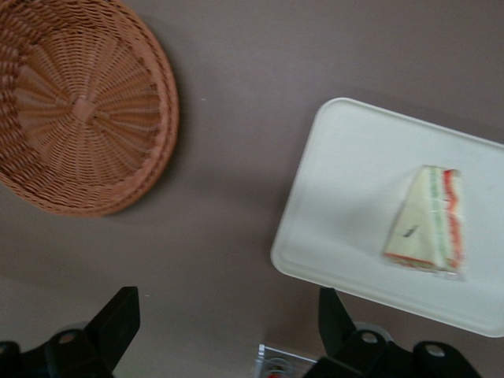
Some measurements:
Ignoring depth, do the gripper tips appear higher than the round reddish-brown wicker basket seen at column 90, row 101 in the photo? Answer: No.
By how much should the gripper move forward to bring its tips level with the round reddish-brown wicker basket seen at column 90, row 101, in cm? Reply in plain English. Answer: The forward distance from the fingertips along the gripper's axis to the round reddish-brown wicker basket seen at column 90, row 101 is 29.0 cm.
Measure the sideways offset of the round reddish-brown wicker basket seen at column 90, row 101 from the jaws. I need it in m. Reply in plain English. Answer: Taken left-right from the claw, the round reddish-brown wicker basket seen at column 90, row 101 is located 0.216 m left.
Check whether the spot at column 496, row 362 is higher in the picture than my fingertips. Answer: No.
